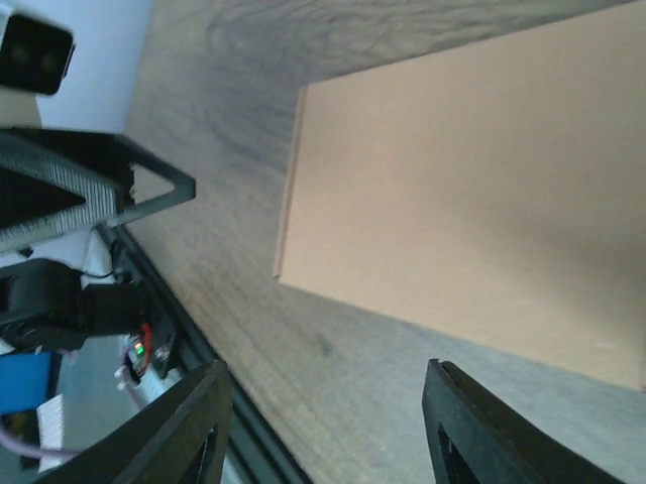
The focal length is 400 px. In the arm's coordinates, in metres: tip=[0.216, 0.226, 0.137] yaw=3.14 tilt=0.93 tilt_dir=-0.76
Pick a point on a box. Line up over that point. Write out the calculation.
Box: pixel (465, 194)
Going straight down, the gripper lands at: (511, 345)
Offset right in the picture: about -0.015 m
Offset up in the picture: about 0.074 m
Picture right, in the arm's axes = (cos(yaw), sin(yaw)) = (cos(3.14), sin(3.14)) = (-1.000, 0.002)
Picture up, in the arm's axes = (-sin(yaw), cos(yaw)) = (-0.002, -1.000)
Move = offset right * picture right + offset up * picture up = -0.015 * (-1.000, 0.002) + 0.074 * (-0.002, -1.000) = (0.015, -0.074) m
Target = tip + move = (0.216, 0.226) + (0.015, -0.074) = (0.231, 0.152) m
Length of the move = sqrt(0.015^2 + (-0.074)^2) = 0.076 m
Lined up before moving (within 0.02 m)? 0.076 >= 0.02, so no
